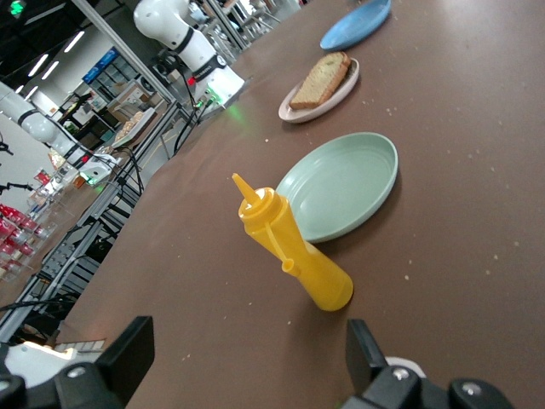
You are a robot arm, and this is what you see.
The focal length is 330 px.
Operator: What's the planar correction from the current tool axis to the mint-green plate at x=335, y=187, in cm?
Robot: 10.2 right and 4.9 up
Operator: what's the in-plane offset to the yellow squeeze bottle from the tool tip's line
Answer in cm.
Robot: 0.5 right and 3.9 up
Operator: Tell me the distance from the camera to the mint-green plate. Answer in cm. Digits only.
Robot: 47.5
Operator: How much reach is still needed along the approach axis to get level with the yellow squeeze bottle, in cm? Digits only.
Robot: 11.4
